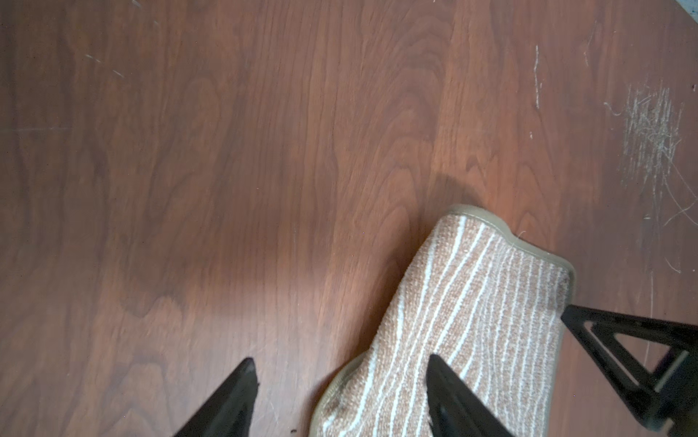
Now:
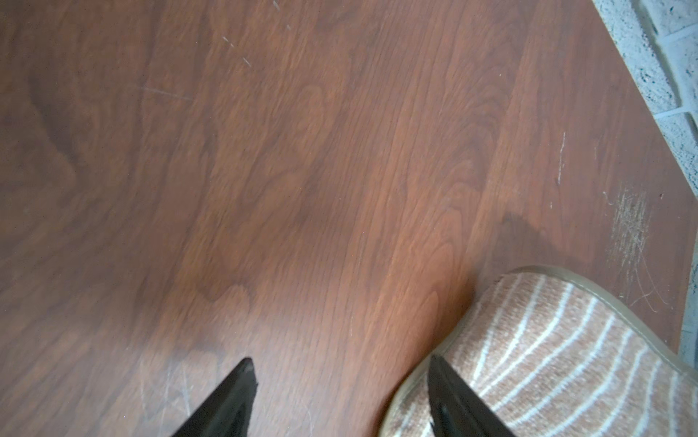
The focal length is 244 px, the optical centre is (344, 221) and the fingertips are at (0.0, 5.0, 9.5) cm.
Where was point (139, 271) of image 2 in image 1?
[61, 303]
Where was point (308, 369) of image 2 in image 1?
[260, 362]
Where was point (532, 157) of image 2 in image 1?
[496, 86]
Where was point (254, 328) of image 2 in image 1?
[192, 334]
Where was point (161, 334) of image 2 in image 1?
[98, 356]
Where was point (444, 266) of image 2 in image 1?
[400, 231]
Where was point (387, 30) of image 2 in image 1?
out of view
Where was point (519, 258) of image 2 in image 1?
[496, 203]
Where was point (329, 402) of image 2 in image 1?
[291, 389]
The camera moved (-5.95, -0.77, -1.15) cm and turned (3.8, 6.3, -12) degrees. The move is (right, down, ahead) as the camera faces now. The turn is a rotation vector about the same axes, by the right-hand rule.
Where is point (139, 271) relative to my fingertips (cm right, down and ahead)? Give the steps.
In image 1: (61, 303)
Lens distortion: small
Corrected for the turn = (61, 303) rotated by (-3.8, -6.3, 12) degrees = (-34, 261)
Shift in x = -34 - 139 = -173 px
Pixels from centre = -34 - 344 = -378 px
Depth = (focal length * move right - pixels from centre * move ahead) / shift = (244 * (-5.95) - (-378) * (-1.15)) / (-173) = (-1451.8 - 434.7) / (-173) = -1886.5 / (-173) = 10.9 cm
Right of the camera = (x - centre x) * depth / focal length = (139 - 344) * 10.9 / 244 = -9.2 cm
Down from the camera = (y - centre y) * depth / focal length = (271 - 221) * 10.9 / 244 = 2.2 cm
From the fingertips = (right, down, depth) - fingertips = (-9.2, 2.2, 10.9) - (0.0, 5.0, 9.5) = (-9.2, -2.8, 1.4) cm
Between the fingers? no
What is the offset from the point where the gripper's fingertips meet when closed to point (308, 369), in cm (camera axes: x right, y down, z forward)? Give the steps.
In image 1: (260, 362)
Lens distortion: small
Corrected for the turn = (260, 362) rotated by (-3.8, -6.3, 12) degrees = (192, 367)
Shift in x = 192 - 308 = -116 px
Pixels from centre = 192 - 344 = -152 px
Depth = (focal length * move right - pixels from centre * move ahead) / shift = (244 * (-5.95) - (-152) * (-1.15)) / (-116) = (-1451.8 - 174.8) / (-116) = -1626.6 / (-116) = 14.0 cm
Right of the camera ~ -2.0 cm
Down from the camera ~ 7.9 cm
From the fingertips = (right, down, depth) - fingertips = (-2.0, 7.9, 14.0) - (0.0, 5.0, 9.5) = (-2.0, 2.9, 4.5) cm
Between the fingers? no
